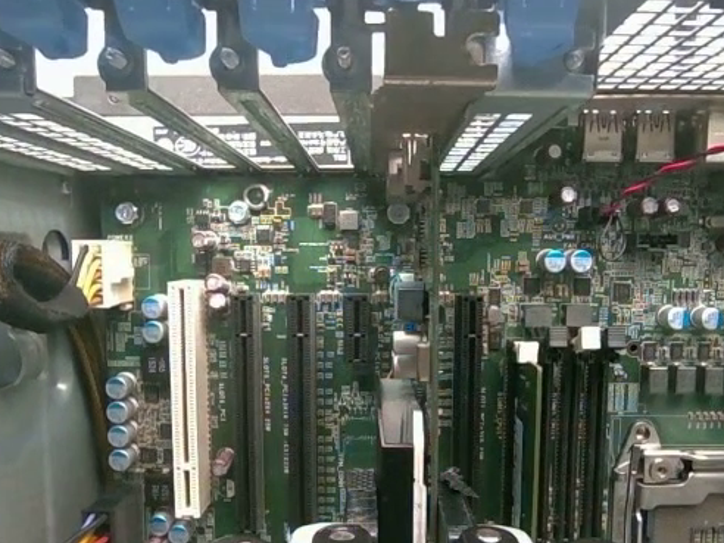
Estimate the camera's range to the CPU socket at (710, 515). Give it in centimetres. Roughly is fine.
21
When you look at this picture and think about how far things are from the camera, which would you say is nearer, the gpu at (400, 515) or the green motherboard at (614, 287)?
gpu
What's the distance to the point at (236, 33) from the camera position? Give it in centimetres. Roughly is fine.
10
